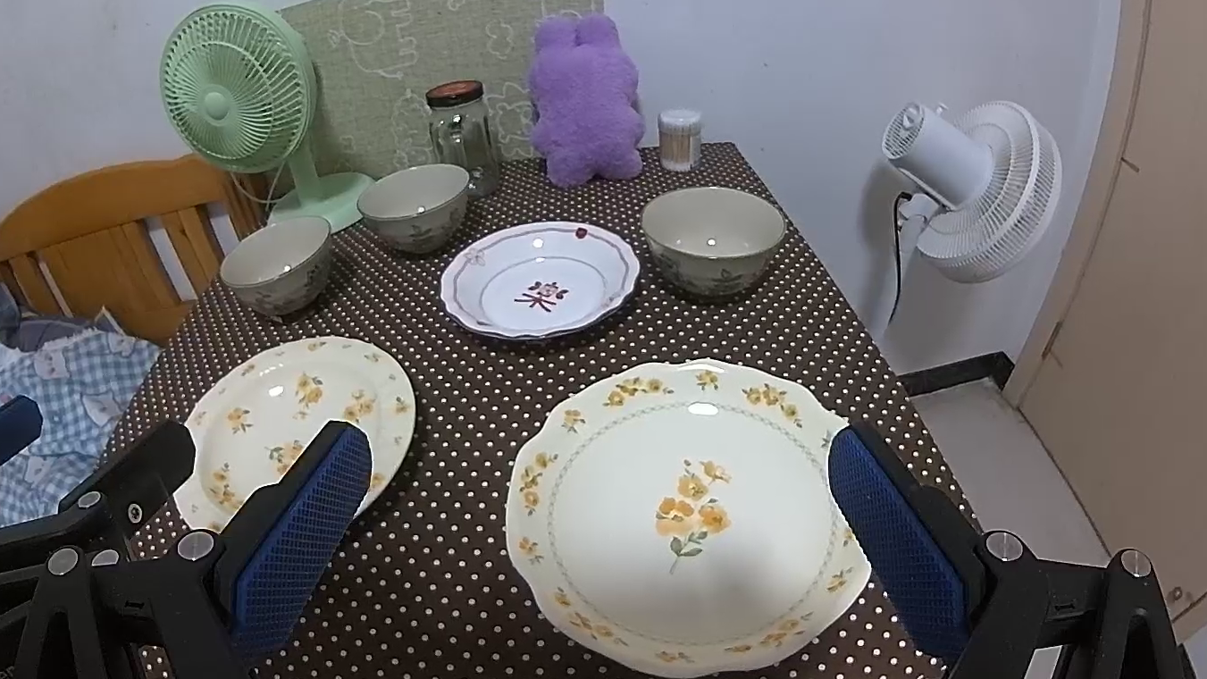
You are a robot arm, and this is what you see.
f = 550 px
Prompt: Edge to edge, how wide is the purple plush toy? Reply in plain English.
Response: That'd be about 125 mm.

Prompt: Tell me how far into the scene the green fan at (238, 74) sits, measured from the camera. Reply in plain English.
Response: Around 463 mm.

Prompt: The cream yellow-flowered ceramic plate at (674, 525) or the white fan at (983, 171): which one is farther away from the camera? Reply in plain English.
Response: the white fan

